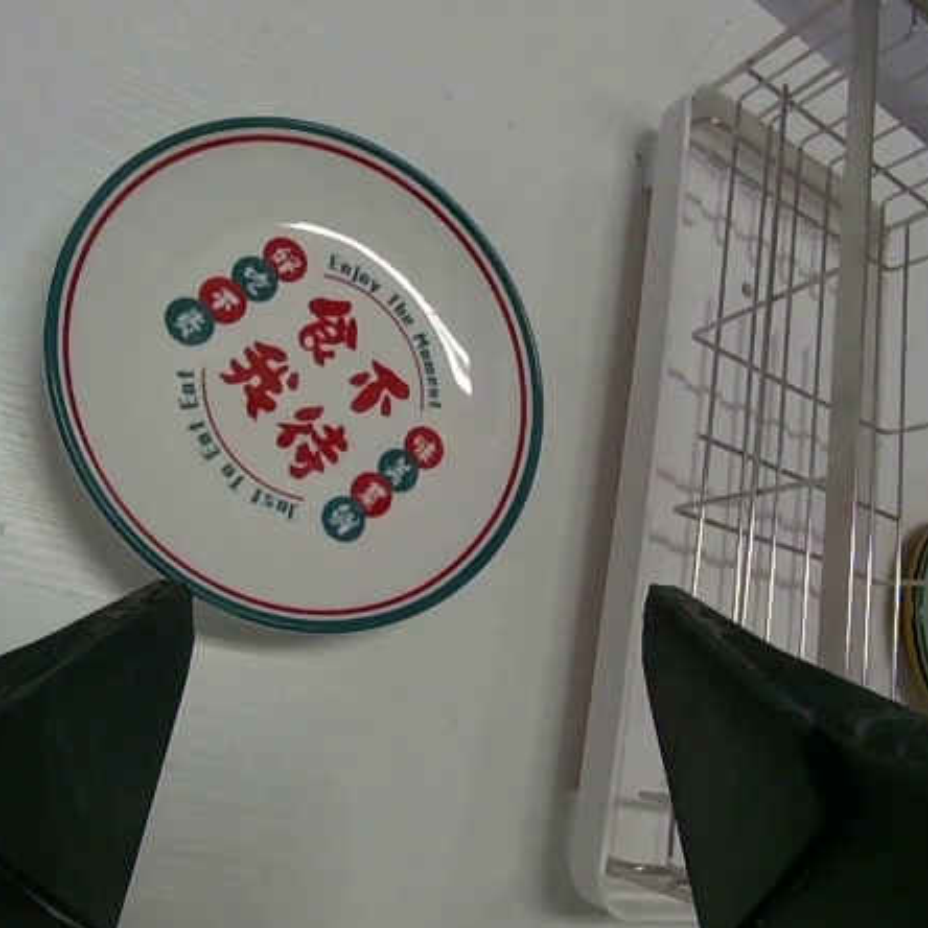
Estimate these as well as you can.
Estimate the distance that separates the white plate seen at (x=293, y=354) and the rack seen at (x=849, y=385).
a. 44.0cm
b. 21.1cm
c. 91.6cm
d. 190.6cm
b
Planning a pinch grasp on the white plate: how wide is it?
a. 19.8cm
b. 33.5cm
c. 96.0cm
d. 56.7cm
a
